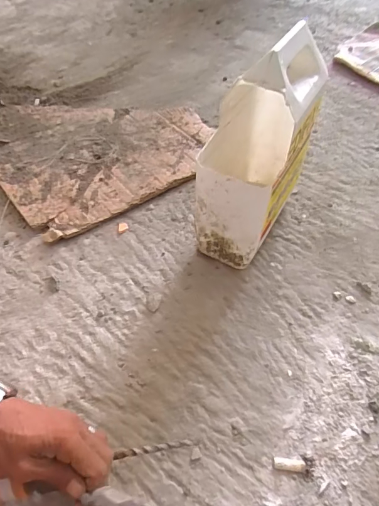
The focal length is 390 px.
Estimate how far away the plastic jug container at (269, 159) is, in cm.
53.2
